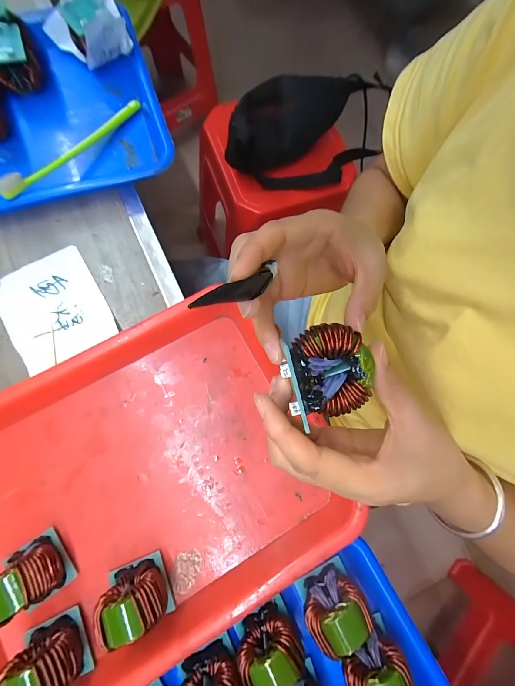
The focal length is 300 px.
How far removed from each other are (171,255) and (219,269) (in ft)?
1.934

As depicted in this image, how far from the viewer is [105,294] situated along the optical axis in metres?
0.314

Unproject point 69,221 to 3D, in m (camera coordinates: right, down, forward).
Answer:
(-0.210, -0.136, 0.334)

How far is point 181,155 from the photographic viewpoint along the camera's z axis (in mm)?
1352

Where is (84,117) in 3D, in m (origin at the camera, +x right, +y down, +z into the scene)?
(-0.231, -0.301, 0.398)

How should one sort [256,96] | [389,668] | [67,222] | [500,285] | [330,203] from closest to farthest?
[500,285] < [389,668] < [67,222] < [256,96] < [330,203]

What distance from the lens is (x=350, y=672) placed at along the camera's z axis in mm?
228

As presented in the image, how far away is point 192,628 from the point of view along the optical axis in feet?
0.756

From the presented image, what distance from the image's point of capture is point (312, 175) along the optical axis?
0.636 metres

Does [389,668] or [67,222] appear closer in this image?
[389,668]

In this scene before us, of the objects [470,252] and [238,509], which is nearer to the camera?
[470,252]

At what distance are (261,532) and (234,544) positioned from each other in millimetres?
27

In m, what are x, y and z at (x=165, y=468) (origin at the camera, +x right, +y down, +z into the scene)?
(-0.086, 0.118, 0.279)

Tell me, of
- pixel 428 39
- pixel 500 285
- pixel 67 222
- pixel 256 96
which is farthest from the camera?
pixel 428 39

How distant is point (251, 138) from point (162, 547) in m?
0.620

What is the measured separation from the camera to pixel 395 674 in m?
0.216

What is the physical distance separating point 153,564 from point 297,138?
0.710 metres

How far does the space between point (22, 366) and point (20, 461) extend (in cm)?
9.0

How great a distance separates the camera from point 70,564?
257 millimetres

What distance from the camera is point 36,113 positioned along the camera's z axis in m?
0.379

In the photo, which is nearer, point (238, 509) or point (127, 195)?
point (238, 509)

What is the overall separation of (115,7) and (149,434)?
1.644ft

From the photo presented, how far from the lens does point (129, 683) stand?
21.7cm
